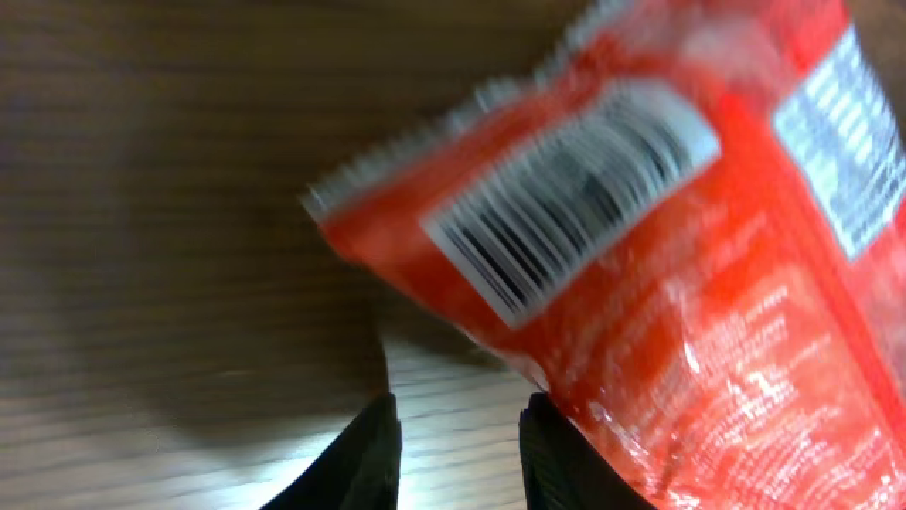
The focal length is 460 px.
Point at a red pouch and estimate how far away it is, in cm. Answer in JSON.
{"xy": [640, 218], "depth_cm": 7.1}
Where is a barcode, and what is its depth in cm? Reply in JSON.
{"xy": [527, 227], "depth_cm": 6.8}
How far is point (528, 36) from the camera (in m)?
0.092
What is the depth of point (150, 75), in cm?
7.6
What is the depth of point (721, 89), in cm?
7.6
